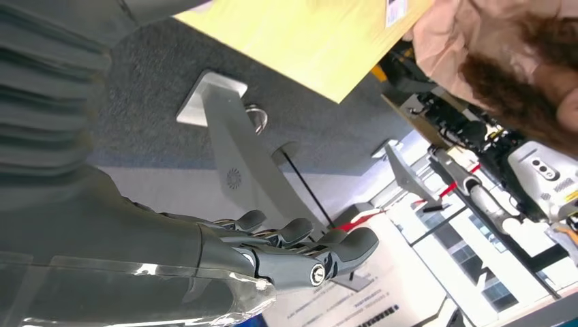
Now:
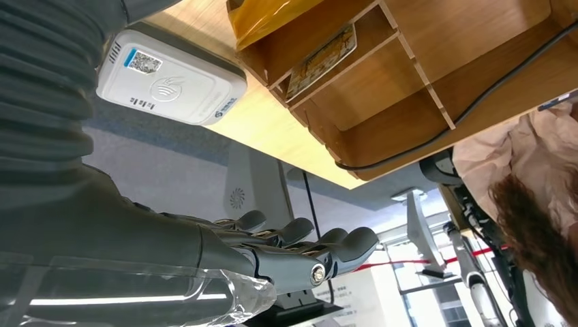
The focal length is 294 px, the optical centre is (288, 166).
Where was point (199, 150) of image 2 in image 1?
[178, 159]
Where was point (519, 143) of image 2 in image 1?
[466, 23]
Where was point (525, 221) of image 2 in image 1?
[496, 84]
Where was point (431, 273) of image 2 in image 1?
[431, 209]
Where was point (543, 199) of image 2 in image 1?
[504, 61]
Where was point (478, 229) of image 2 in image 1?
[458, 140]
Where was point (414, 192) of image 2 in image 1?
[390, 143]
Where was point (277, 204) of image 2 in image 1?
[273, 173]
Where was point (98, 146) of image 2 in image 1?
hidden
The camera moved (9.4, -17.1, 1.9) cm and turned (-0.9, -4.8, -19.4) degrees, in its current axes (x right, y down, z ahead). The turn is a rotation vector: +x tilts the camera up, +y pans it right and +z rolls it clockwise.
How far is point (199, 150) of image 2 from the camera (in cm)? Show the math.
In image 1: (178, 159)
Lens distortion: small
Without the rotation = (178, 159) rotated by (0.9, 4.8, 19.4) degrees = (214, 124)
Shift in y = 124 - 150 = -26 px
Pixels from centre = 124 - 166 = -42 px
Depth = (focal length * move down - pixels from centre * move ahead) / shift = (294 * (-17.1) - (-42) * 1.9) / (-26) = (-5027.4 - (-79.8)) / (-26) = -4947.6 / (-26) = 190.3 cm
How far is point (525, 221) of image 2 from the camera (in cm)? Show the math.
In image 1: (496, 84)
Lens distortion: small
Without the rotation = (496, 84) rotated by (0.9, 4.8, 19.4) degrees = (554, 157)
Shift in y = 157 - 221 = -64 px
Pixels from centre = 157 - 166 = -9 px
Depth = (focal length * move down - pixels from centre * move ahead) / shift = (294 * (-17.1) - (-9) * 1.9) / (-64) = (-5027.4 - (-17.1)) / (-64) = -5010.3 / (-64) = 78.3 cm
